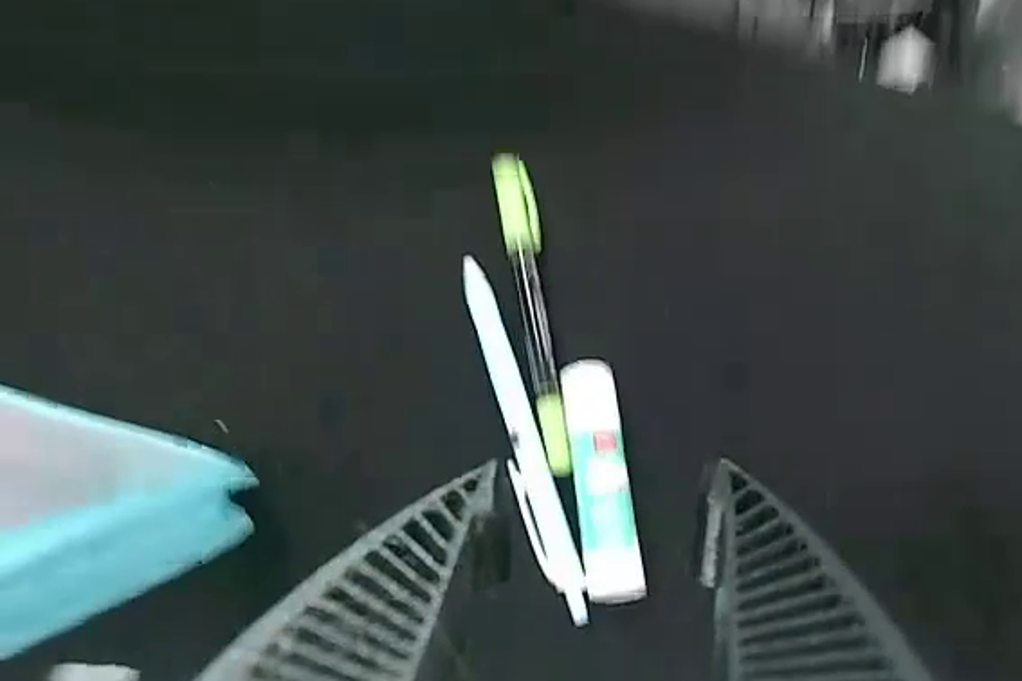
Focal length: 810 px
Query: Compute the depth of the green pen at pixel 518,227 in camera coordinates. (in centimetres) Roughly is fine. Number only.
Result: 32
Query: Planning a pinch grasp on the glue stick: how wide is it (centimetres)? Roughly is fine. Number only.
Result: 2
Query: How long is it, the glue stick (centimetres)? Roughly is fine. Number only.
Result: 9
Query: Calculate the distance from the green pen at pixel 518,227 to the glue stick at pixel 599,490. (in centimetres) Roughly is fine. Number only.
Result: 11
Query: Estimate the camera's range to the glue stick. (in centimetres) Roughly is fine. Number only.
Result: 28
